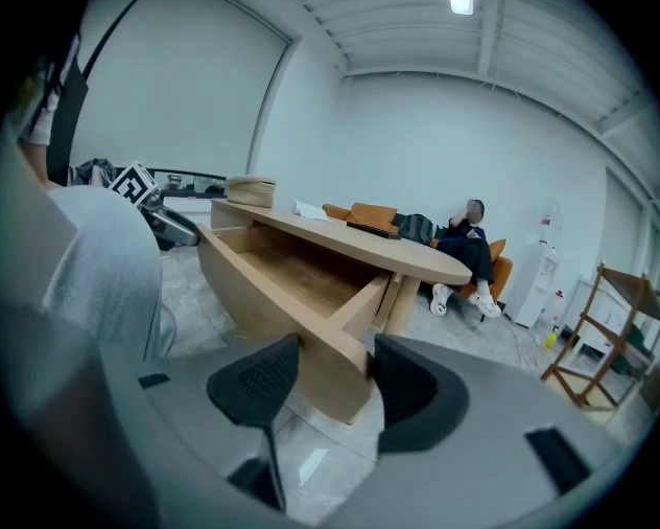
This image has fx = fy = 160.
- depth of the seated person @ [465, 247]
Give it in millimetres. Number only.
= 896
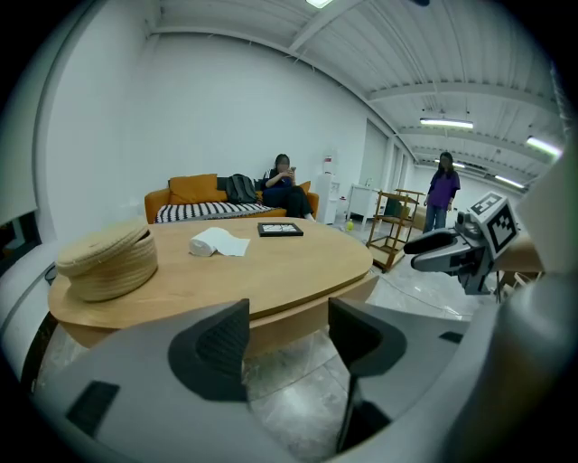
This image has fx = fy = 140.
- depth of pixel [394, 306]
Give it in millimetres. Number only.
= 705
